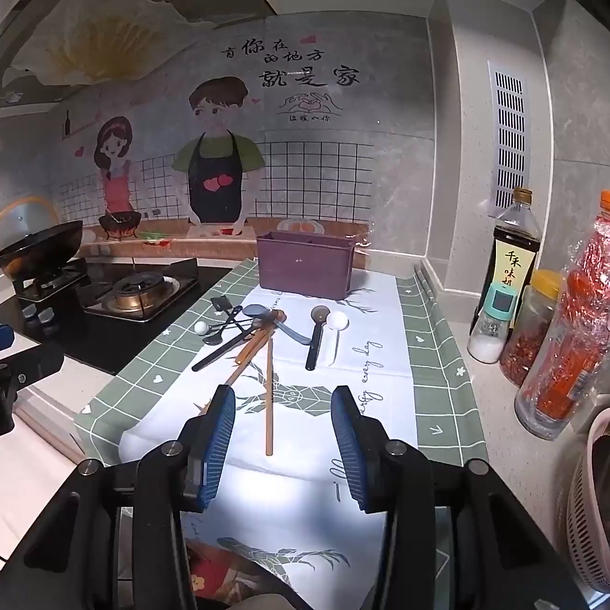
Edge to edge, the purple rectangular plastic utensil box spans 18.5 cm.
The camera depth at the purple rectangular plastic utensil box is 53.7 cm.
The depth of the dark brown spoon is 43.5 cm.
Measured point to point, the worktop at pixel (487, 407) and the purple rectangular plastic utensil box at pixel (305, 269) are 39.0 cm apart.
